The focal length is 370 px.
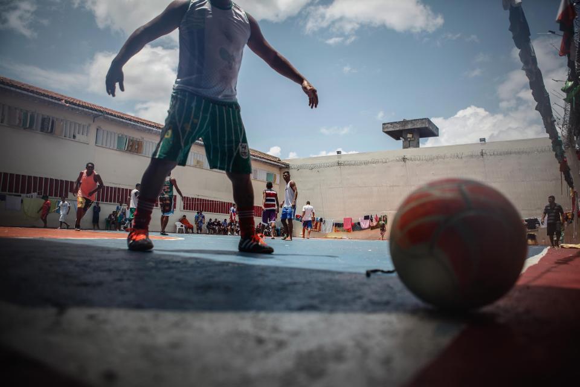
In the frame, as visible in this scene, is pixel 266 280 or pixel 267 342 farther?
pixel 266 280

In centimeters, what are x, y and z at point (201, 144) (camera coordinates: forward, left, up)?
(2269, 543, 302)

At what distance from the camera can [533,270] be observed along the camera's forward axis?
256 cm

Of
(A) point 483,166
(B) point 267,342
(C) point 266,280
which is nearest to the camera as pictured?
(B) point 267,342

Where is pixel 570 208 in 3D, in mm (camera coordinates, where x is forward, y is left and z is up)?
(20500, -15545, -853)

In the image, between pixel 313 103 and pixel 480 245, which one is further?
pixel 313 103

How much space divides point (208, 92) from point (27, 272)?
7.34ft

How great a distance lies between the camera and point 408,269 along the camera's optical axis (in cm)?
128

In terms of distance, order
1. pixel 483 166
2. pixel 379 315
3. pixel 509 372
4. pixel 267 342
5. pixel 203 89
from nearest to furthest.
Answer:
pixel 509 372
pixel 267 342
pixel 379 315
pixel 203 89
pixel 483 166

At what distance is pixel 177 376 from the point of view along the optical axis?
64cm

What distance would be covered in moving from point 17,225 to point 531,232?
79.8ft

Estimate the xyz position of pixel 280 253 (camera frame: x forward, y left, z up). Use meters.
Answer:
(3.86, 0.10, -0.62)

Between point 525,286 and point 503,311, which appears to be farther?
point 525,286

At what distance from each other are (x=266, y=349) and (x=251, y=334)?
112mm

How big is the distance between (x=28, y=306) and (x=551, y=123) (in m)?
10.9

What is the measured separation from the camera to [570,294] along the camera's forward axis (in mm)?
1533

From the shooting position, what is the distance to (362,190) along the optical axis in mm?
25656

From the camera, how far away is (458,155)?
2353 cm

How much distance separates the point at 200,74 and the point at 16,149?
15.5 metres

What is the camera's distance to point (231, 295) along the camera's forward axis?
52.6 inches

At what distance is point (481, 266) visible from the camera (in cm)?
114

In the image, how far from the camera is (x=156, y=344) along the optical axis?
784 mm

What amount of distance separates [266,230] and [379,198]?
8.00 metres
